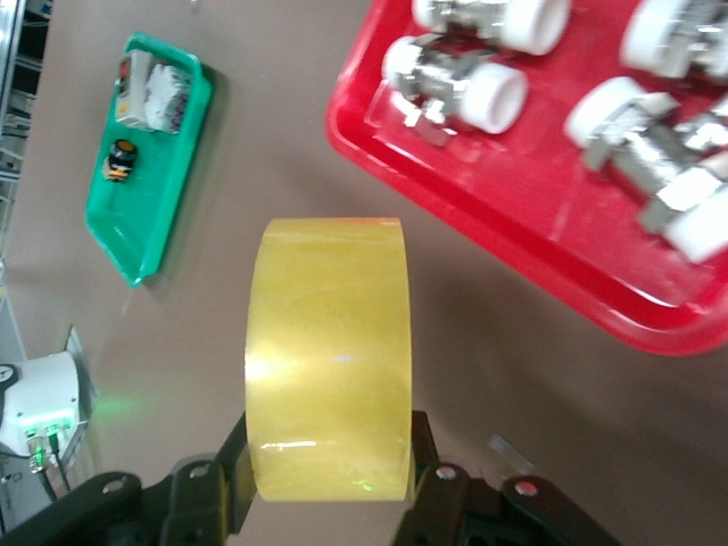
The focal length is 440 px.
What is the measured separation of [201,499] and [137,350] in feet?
2.166

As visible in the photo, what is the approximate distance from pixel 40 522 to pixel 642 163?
270 millimetres

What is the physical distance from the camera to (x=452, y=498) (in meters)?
0.105

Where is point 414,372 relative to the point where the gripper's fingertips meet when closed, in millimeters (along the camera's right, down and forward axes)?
(49, 19, 192)

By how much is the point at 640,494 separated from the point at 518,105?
0.831 feet

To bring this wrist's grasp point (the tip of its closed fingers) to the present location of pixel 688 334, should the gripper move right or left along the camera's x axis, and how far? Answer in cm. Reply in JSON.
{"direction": "right", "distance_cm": 17.1}

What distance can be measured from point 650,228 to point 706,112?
60 millimetres

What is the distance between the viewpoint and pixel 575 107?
0.285m

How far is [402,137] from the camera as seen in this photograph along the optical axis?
37.2 cm

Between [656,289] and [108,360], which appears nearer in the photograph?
[656,289]

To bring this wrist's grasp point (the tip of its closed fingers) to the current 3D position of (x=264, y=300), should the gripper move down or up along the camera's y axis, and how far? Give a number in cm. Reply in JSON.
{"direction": "up", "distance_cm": 5.1}

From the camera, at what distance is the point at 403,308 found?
0.139 metres

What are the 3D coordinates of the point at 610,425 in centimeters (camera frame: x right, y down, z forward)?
(14.8, 9.2, 26.6)

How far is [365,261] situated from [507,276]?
18.9 centimetres

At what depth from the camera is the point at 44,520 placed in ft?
0.320

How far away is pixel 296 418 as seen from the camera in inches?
5.29

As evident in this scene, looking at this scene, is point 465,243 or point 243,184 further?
point 243,184

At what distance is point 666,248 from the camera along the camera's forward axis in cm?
24.5

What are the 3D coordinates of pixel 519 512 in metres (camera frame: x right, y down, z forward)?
(0.035, 0.054, 0.100)

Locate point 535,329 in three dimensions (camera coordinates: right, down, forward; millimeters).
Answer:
(114, 37, 297)

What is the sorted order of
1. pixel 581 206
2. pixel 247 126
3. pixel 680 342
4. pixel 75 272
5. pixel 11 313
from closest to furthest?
pixel 680 342 < pixel 581 206 < pixel 247 126 < pixel 75 272 < pixel 11 313

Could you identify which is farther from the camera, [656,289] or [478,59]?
[478,59]

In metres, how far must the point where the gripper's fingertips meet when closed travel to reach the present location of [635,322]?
0.172

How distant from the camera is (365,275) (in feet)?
0.480

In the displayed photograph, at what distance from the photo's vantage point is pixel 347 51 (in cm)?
41.9

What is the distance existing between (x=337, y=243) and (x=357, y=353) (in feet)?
0.138

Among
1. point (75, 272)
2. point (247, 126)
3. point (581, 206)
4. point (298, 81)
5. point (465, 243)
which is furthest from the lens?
point (75, 272)
